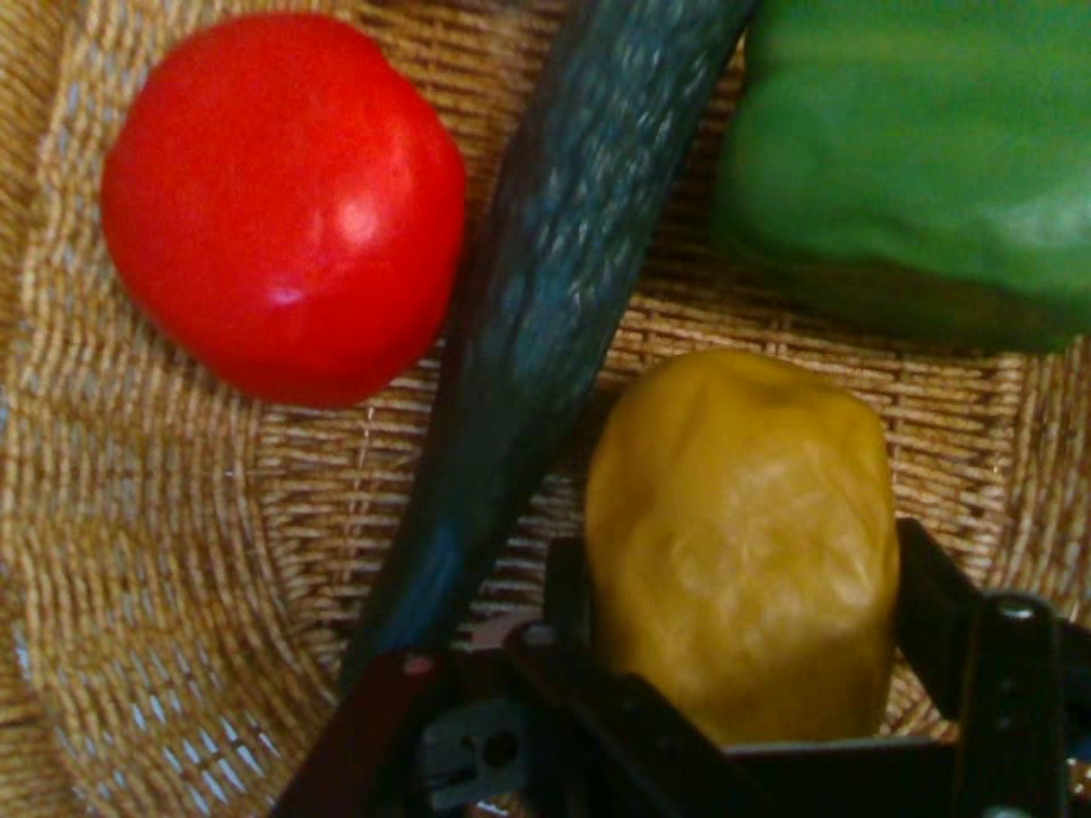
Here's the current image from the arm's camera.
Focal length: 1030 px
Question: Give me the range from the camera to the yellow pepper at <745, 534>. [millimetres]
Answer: roughly 157 millimetres

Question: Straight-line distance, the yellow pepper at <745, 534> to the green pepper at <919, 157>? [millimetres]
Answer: roughly 69 millimetres

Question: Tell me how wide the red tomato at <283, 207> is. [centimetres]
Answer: roughly 6.7 centimetres

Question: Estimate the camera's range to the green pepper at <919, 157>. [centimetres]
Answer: roughly 17.1 centimetres

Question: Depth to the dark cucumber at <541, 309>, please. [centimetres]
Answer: roughly 18.9 centimetres

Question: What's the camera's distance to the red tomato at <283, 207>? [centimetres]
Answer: roughly 18.7 centimetres

